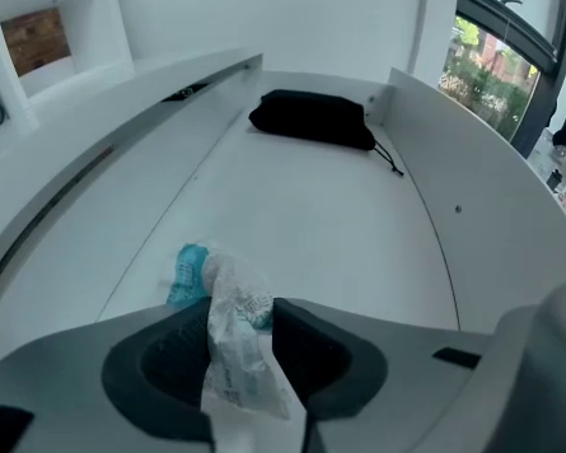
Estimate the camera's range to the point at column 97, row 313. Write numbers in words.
ten centimetres

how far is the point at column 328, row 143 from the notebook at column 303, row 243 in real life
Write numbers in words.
not in the image

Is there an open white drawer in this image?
yes

